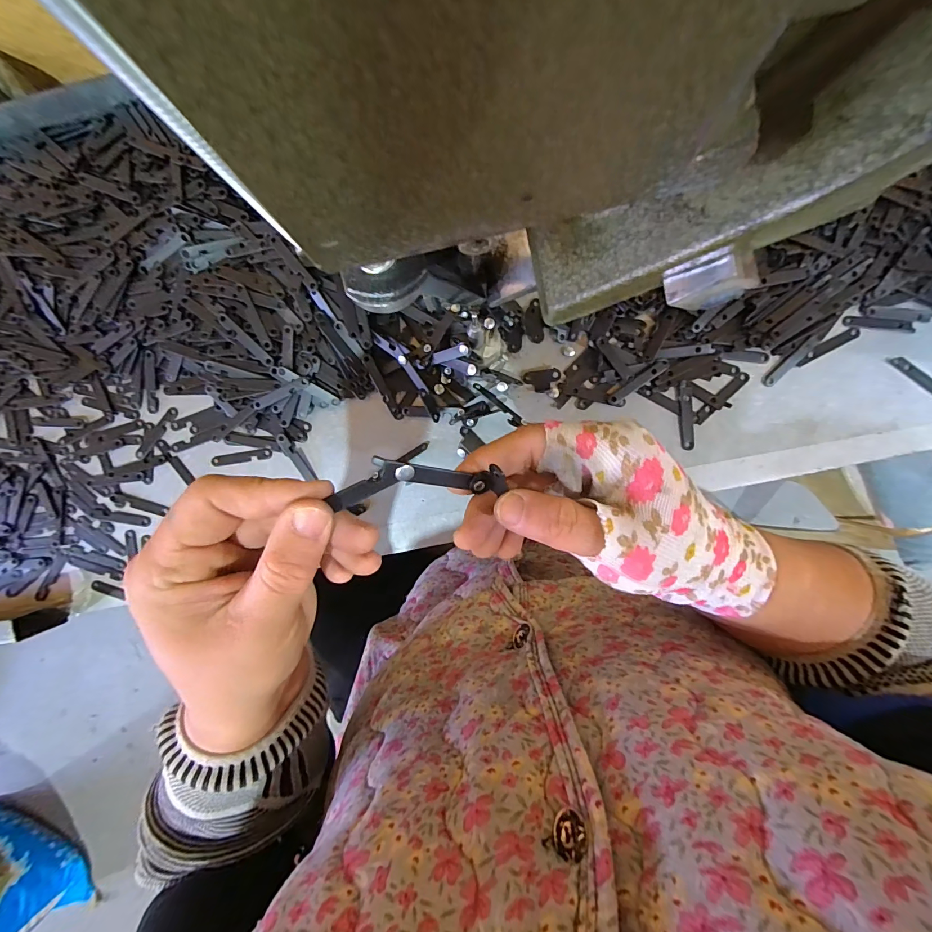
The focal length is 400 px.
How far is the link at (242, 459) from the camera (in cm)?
33.9
